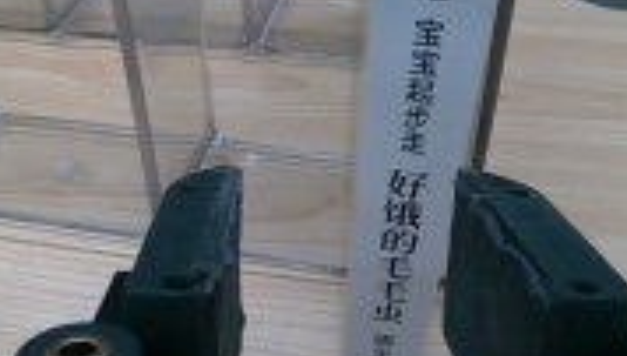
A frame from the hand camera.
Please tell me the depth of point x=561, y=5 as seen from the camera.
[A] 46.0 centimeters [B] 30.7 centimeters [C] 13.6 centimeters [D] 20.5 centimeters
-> B
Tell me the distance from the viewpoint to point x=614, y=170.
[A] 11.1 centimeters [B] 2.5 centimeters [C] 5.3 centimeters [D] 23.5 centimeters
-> D
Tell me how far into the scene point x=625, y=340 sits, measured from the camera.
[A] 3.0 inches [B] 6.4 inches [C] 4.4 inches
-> A
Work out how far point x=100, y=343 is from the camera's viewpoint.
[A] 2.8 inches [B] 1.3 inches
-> A
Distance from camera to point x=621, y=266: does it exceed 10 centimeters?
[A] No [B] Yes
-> B
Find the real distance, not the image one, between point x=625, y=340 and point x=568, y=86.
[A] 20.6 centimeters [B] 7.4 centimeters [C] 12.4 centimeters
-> A
